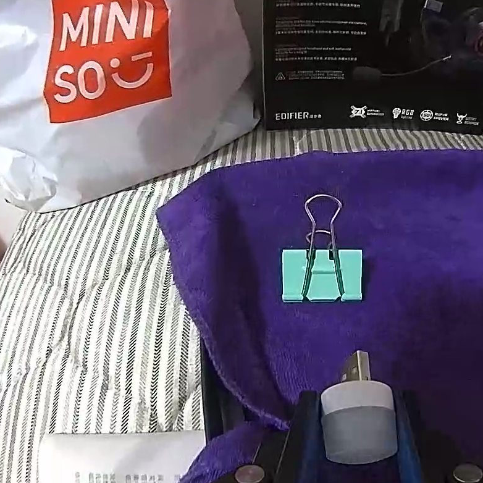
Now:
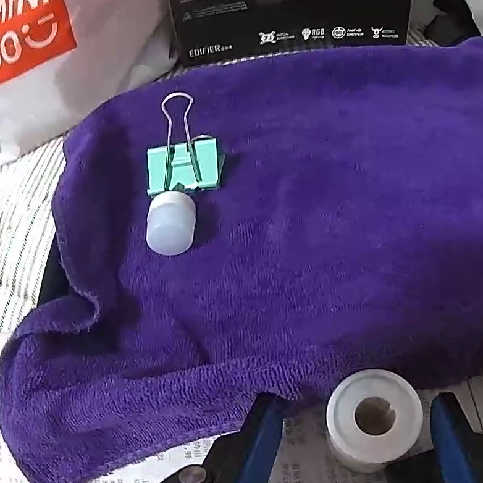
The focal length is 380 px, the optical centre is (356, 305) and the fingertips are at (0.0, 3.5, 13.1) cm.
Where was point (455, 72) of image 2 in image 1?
out of view
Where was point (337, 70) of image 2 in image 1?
[448, 172]
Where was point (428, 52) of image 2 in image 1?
out of view
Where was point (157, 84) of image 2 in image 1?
[267, 161]
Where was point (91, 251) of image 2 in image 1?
[246, 364]
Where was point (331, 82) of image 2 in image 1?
[441, 184]
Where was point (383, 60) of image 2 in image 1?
out of view
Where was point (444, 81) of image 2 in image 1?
out of view
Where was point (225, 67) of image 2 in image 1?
[343, 155]
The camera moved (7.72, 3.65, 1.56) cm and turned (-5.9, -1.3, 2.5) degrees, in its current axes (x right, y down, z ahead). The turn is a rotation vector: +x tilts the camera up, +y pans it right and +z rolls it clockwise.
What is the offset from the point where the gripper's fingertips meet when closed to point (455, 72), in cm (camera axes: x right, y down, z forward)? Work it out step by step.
Same point in image 1: out of view, so can't triangulate
Estimated depth ≈ 23.0 cm
Right of the camera ≈ 7.2 cm
Down from the camera ≈ -16.8 cm
From the fingertips = (right, down, depth) − fingertips = (7.2, -16.8, 23.0) − (0.0, 3.5, 13.1) = (7.2, -20.3, 9.9) cm
Between the fingers? no
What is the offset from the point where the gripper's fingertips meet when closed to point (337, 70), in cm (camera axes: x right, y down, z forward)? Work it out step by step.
Same point in image 1: (448, 172)
Lens distortion: too large to triangulate
Estimated depth ≈ 21.5 cm
Right of the camera ≈ -1.2 cm
Down from the camera ≈ -15.4 cm
From the fingertips = (right, down, depth) − fingertips = (-1.2, -15.4, 21.5) − (0.0, 3.5, 13.1) = (-1.2, -18.9, 8.4) cm
Between the fingers? no
